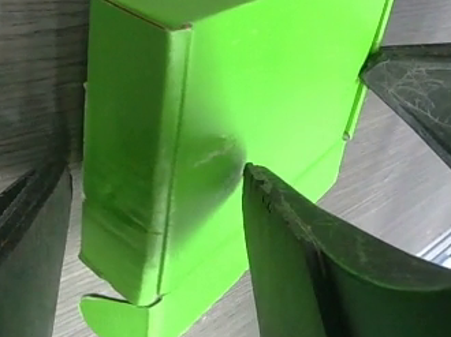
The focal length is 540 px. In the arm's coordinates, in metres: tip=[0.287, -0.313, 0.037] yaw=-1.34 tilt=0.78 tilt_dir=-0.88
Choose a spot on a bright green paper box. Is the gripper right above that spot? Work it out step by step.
Bright green paper box: at (223, 66)
Spot straight below the gripper: (153, 174)
Offset right in the picture ≈ 0.009 m
Offset up in the picture ≈ 0.036 m
Picture right, in the arm's axes = (cos(yaw), sin(yaw)) = (cos(-1.34), sin(-1.34)) = (0.229, -0.973)
Picture up, in the arm's axes = (-sin(yaw), cos(yaw)) = (0.973, 0.229)
Move = offset right · picture right + offset up · picture up = 0.009 · (0.229, -0.973) + 0.036 · (0.973, 0.229) = (0.037, -0.001) m
Target = tip + move = (0.287, -0.313) + (0.037, -0.001) = (0.324, -0.314) m
Distance to move = √(0.037² + (-0.001)²) = 0.037 m
Lined up (within 0.02 m)? 0.037 ≥ 0.02, so no
